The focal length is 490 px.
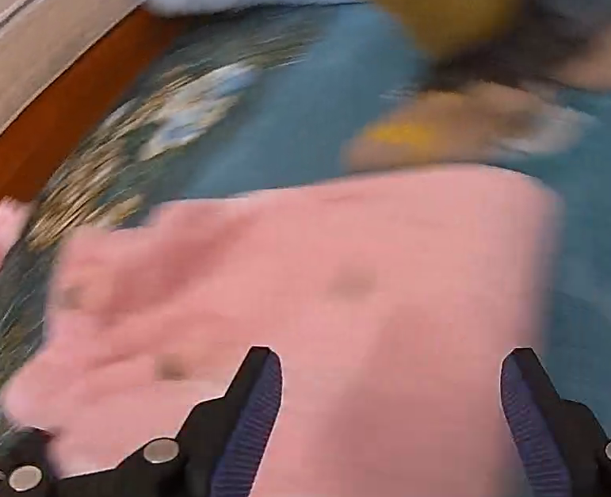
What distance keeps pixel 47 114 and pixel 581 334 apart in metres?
0.942

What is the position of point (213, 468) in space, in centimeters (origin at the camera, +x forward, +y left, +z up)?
(8.2, 1.8, -4.0)

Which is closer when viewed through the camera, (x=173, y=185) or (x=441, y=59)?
(x=441, y=59)

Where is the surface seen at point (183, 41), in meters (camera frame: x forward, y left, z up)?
(0.967, 0.278, 0.439)

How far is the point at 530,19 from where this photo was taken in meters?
0.309

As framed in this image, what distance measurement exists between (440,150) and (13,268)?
2.106 ft

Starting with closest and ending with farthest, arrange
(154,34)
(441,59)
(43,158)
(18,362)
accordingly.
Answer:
(441,59) → (18,362) → (43,158) → (154,34)

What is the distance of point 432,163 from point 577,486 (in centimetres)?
27.8

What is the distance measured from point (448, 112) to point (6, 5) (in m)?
0.867

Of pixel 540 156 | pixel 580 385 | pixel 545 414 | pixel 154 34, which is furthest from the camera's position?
pixel 154 34

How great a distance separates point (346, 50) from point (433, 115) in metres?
0.264

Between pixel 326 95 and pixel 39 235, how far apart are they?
0.499m

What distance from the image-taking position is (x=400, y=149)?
0.332m

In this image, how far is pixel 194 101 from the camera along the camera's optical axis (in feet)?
2.280

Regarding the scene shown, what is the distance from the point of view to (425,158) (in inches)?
12.70

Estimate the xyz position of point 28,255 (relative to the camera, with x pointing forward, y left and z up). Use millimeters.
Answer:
(654, 422, -15)

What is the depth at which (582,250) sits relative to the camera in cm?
23.1

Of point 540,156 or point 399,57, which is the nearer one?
point 540,156

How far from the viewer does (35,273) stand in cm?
60.0

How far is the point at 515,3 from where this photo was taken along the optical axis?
0.298 metres

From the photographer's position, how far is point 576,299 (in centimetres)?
21.6

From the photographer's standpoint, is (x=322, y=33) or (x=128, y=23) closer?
(x=322, y=33)

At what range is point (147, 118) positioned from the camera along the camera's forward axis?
0.749 meters
